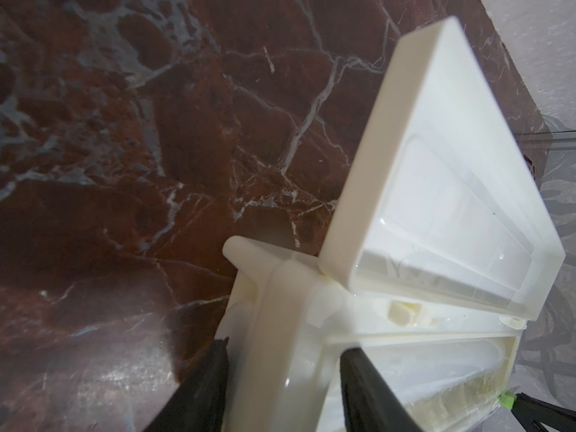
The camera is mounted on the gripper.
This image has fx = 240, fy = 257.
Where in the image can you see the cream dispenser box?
426,224
